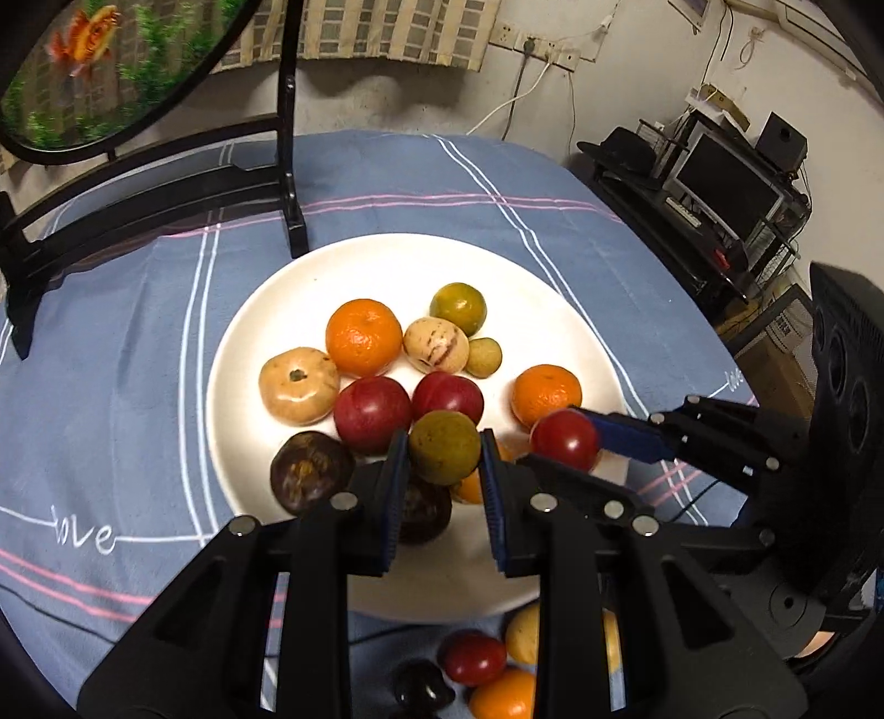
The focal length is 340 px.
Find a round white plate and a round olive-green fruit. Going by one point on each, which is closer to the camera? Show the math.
Round white plate: at (377, 260), depth: about 24.3 cm
Round olive-green fruit: at (445, 448), depth: about 10.8 cm
Compare the depths: 10.8 < 24.3
Closer to the camera: round olive-green fruit
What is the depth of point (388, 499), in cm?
8.2
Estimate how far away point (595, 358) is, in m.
0.227
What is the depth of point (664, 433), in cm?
12.3
